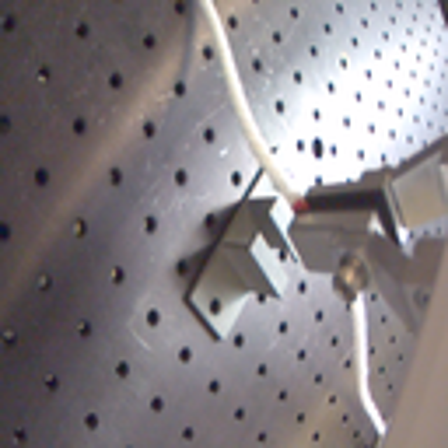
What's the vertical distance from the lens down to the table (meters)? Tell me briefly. The lens's height over the table is 0.166 m.
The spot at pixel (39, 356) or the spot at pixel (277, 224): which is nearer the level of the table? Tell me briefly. The one that's lower is the spot at pixel (39, 356).
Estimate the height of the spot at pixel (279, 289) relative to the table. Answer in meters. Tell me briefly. The spot at pixel (279, 289) is 0.029 m above the table.
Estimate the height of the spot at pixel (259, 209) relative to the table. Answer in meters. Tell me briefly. Relative to the table, the height of the spot at pixel (259, 209) is 0.018 m.
